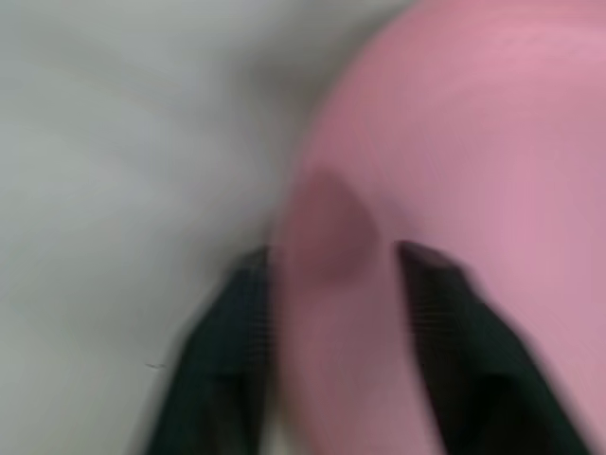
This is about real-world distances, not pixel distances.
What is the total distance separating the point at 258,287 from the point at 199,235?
1.69 inches

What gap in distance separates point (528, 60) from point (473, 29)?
0.024m

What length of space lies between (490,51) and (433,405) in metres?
0.103

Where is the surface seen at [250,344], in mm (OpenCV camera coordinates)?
(-8, 21, 65)

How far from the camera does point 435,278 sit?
78 mm

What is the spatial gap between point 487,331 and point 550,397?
0.043 feet

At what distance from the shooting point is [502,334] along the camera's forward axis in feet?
0.218

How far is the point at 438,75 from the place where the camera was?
108 millimetres

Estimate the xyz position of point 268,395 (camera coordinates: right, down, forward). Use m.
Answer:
(-0.006, 0.034, 0.075)

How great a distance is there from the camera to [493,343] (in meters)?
0.065

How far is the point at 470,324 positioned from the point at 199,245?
0.075 metres

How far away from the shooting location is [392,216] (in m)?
0.099

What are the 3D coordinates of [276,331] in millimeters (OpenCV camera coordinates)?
(-5, 22, 80)

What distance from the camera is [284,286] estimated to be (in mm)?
80

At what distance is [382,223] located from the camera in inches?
3.80

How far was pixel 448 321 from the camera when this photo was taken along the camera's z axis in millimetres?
71

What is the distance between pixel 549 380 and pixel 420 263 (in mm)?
31

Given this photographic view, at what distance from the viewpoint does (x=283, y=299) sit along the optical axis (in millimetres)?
79
